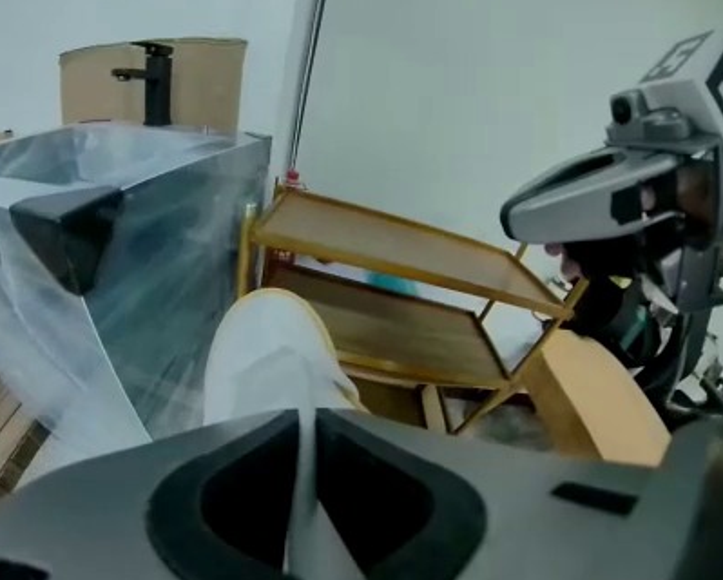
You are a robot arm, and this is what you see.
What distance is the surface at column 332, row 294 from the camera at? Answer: 73.8 cm
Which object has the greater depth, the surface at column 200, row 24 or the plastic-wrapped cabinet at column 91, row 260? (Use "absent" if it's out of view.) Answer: The surface at column 200, row 24
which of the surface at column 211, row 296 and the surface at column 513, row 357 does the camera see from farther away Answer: The surface at column 513, row 357
